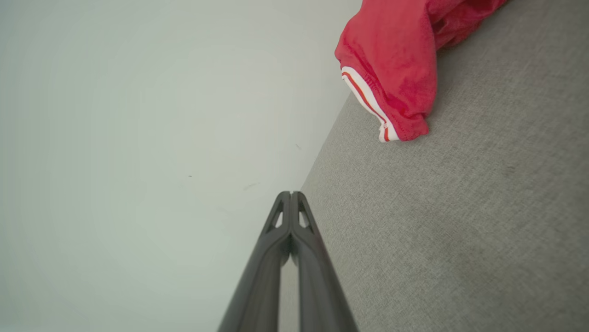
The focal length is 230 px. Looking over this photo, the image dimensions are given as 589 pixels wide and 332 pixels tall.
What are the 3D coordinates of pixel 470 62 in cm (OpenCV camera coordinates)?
(14.3, -8.4, 17.7)

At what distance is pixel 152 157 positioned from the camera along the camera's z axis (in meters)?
0.42

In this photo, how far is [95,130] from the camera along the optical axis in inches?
15.65

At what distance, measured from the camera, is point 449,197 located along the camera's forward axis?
160 mm

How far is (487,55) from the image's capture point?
0.538 ft

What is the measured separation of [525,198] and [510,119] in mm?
51

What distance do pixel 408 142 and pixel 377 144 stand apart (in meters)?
0.05

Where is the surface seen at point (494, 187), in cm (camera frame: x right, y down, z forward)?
(12.3, 1.3, 13.4)

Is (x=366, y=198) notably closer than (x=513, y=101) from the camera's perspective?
No

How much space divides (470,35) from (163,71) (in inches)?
16.94

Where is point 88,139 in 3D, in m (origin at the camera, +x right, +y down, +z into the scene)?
(-0.377, -0.048, 0.400)

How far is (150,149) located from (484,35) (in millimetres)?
495

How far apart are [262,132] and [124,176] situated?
0.922 feet

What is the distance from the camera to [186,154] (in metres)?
0.43

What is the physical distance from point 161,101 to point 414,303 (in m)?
0.46

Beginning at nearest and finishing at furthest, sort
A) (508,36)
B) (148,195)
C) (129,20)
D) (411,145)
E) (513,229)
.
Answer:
(513,229) < (508,36) < (411,145) < (129,20) < (148,195)

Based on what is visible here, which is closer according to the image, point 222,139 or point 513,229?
point 513,229

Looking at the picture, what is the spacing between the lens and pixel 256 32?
1.335 feet

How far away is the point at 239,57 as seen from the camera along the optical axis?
0.41 m

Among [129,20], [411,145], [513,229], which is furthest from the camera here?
[129,20]

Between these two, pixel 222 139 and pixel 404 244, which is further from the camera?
pixel 222 139

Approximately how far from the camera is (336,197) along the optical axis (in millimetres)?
320

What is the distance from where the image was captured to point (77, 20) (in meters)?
0.34
